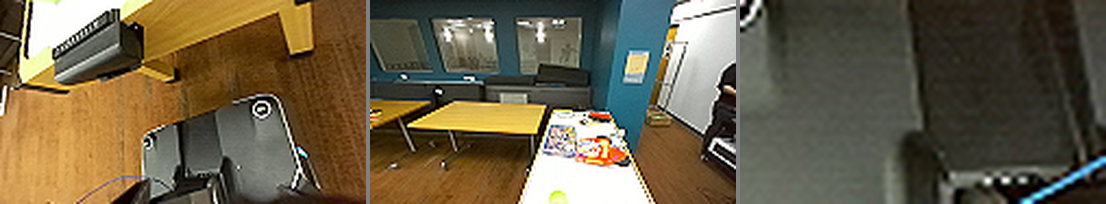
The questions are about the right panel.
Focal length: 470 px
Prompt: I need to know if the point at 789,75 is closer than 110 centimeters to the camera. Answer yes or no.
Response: yes

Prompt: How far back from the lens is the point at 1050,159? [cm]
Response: Looks like 51.6 centimeters.

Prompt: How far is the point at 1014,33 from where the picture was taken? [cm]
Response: 56.6 centimeters, roughly.

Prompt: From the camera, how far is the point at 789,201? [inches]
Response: Roughly 15.4 inches.

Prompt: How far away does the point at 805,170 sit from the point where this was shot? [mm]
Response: I'd say 404 millimeters.

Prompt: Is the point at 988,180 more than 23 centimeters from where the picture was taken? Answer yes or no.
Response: yes

